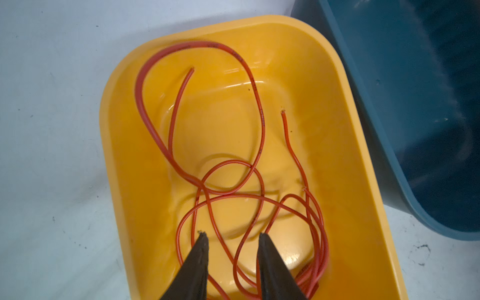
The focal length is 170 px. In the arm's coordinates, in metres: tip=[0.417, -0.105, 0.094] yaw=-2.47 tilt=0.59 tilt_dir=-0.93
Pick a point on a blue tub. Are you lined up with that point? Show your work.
Blue tub: pixel (407, 45)
Going straight down, the gripper lands at: (232, 213)
Offset right in the picture ~ 0.194 m
Offset up in the picture ~ 0.167 m
Picture right, in the arm's axes = (cos(yaw), sin(yaw)) = (cos(-2.47), sin(-2.47)) = (-0.783, -0.622)
Picture up, in the arm's axes = (-sin(yaw), cos(yaw)) = (0.622, -0.783)
Move = offset right * picture right + offset up * picture up = 0.194 * (-0.783, -0.622) + 0.167 * (0.622, -0.783) = (-0.048, -0.251) m
New position = tip + move = (0.417, -0.105) + (-0.048, -0.251) = (0.369, -0.356) m
Length of the move = sqrt((-0.048)**2 + (-0.251)**2) = 0.256 m
Lined up (within 0.02 m)? 0.256 >= 0.02, so no
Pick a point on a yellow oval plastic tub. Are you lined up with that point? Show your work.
Yellow oval plastic tub: pixel (292, 59)
Going straight down, the gripper lands at: (232, 213)
Offset right in the picture ~ 0.048 m
Offset up in the picture ~ 0.123 m
Picture right, in the arm's axes = (cos(yaw), sin(yaw)) = (cos(-2.47), sin(-2.47)) = (-0.783, -0.622)
Picture up, in the arm's axes = (-sin(yaw), cos(yaw)) = (0.622, -0.783)
Move = offset right * picture right + offset up * picture up = 0.048 * (-0.783, -0.622) + 0.123 * (0.622, -0.783) = (0.039, -0.126) m
New position = tip + move = (0.417, -0.105) + (0.039, -0.126) = (0.456, -0.231) m
Length of the move = sqrt(0.039**2 + (-0.126)**2) = 0.132 m
Lined up (within 0.02 m)? 0.132 >= 0.02, so no
